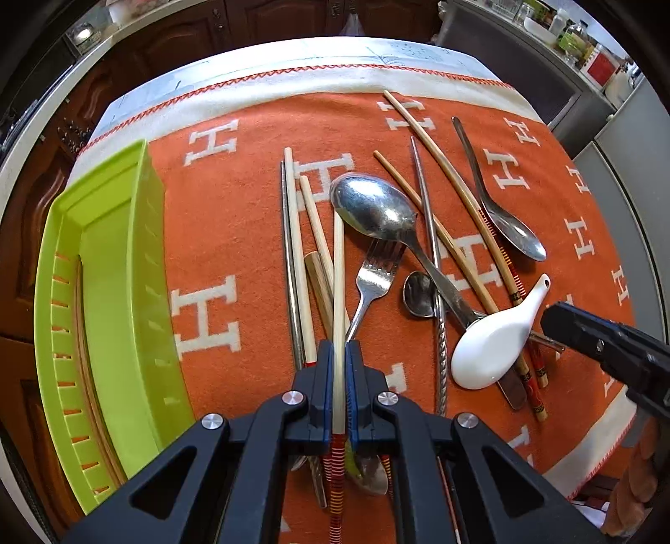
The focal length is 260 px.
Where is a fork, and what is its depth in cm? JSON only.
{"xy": [375, 276], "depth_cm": 15.0}
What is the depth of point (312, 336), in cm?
13.7
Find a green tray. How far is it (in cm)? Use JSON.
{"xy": [152, 395], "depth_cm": 8.8}
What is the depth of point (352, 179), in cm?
16.1
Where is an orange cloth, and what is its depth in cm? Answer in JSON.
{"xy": [222, 201], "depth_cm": 16.2}
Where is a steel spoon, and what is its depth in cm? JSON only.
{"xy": [517, 233], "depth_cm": 15.7}
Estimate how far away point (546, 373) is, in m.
0.135
